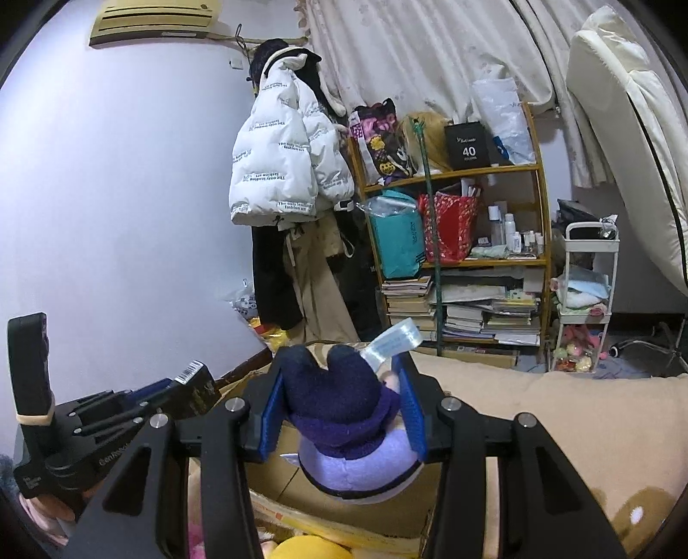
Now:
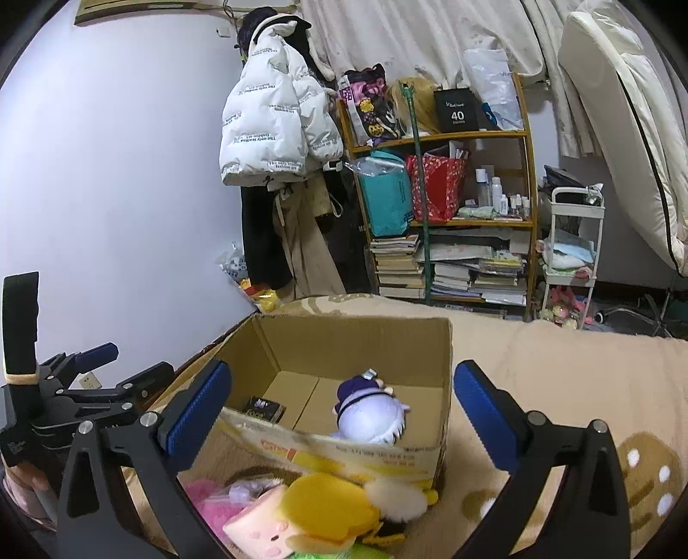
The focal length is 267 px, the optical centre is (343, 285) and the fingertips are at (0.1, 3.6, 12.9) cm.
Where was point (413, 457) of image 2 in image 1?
[393, 541]
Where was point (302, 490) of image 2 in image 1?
[288, 549]
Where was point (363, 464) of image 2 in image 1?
[346, 537]
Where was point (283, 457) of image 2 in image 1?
[272, 516]
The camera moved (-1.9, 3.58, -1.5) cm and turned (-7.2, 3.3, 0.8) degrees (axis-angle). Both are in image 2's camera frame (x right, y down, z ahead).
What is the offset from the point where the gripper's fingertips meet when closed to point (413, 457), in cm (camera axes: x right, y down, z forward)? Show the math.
In image 1: (393, 541)
Lens distortion: too large to triangulate
Depth ≈ 14.9 cm
Right of the camera ≈ 4.8 cm
Down from the camera ≈ 11.7 cm
Offset = (right, down, depth) - fingertips = (4.8, 11.7, 14.9) - (0.1, 3.6, 12.9) = (4.7, 8.1, 2.0) cm
Would the fingertips close on that exact spot? no
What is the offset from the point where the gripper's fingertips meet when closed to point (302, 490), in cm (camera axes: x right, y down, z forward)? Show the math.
In image 1: (288, 549)
Lens distortion: too large to triangulate
Depth ≈ 16.3 cm
Right of the camera ≈ -3.2 cm
Down from the camera ≈ 16.3 cm
Offset = (right, down, depth) - fingertips = (-3.2, 16.3, 16.3) - (0.1, 3.6, 12.9) = (-3.3, 12.7, 3.4) cm
Would the fingertips close on that exact spot? no
